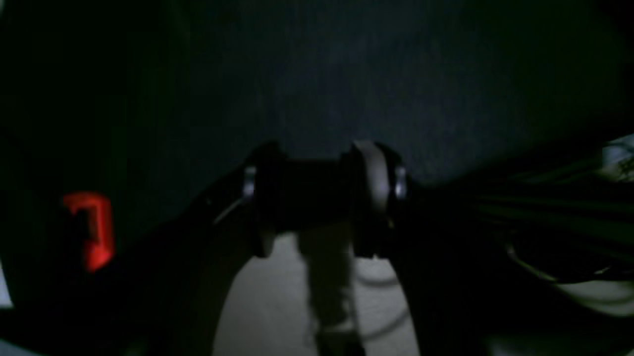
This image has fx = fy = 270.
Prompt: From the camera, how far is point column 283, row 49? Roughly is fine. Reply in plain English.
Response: The camera's distance to point column 283, row 49 comes out to 7 inches.

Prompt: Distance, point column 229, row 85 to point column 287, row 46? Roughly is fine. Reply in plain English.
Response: The estimated distance from point column 287, row 46 to point column 229, row 85 is 2 inches.

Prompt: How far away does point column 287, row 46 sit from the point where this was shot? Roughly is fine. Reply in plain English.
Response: From where the picture was taken, point column 287, row 46 is about 7 inches away.

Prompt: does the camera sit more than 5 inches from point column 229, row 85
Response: yes

